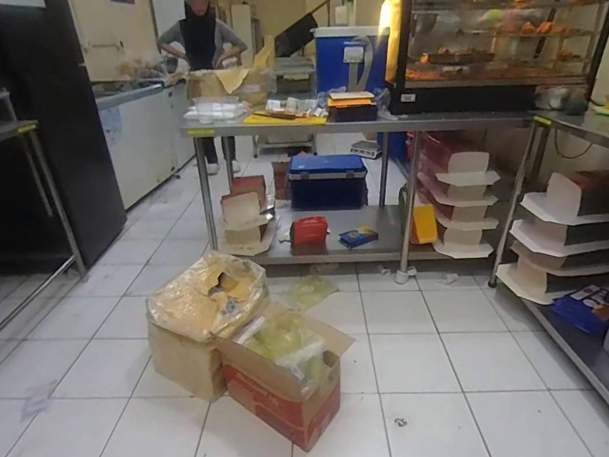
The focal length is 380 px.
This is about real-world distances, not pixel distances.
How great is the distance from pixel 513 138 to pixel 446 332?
2.899ft

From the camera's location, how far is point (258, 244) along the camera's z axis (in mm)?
1816

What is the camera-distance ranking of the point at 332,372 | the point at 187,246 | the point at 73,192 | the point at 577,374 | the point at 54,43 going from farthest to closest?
the point at 187,246 > the point at 73,192 > the point at 54,43 > the point at 577,374 > the point at 332,372

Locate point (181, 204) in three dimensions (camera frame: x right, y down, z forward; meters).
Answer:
(-0.823, -0.160, 2.526)

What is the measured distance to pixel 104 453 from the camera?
1161mm

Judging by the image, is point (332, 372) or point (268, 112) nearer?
point (332, 372)

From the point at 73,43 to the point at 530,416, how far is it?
2.242 meters

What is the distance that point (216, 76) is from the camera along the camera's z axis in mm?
1654

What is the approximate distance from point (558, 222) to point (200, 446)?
1473 mm

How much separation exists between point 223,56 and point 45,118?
1341 millimetres

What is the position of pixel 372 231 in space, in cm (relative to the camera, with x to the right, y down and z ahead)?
(33.8, 1.3, 186.7)

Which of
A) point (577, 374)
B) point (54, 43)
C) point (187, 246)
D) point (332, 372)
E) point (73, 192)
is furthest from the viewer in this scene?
point (187, 246)

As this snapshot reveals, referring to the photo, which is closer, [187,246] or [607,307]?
[607,307]

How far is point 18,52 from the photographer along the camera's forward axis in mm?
1457

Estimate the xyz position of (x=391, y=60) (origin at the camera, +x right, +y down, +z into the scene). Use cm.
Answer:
(35.0, -67.5, 150.7)

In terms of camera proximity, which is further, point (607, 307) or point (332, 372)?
point (607, 307)

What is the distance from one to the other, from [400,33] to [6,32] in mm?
1475

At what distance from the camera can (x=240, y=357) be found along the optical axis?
116.0 centimetres

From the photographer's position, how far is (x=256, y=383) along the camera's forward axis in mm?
1160

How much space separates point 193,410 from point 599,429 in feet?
4.238

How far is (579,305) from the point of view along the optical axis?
1360 millimetres

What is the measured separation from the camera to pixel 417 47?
1.534 meters

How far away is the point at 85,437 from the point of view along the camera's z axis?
1.311 metres
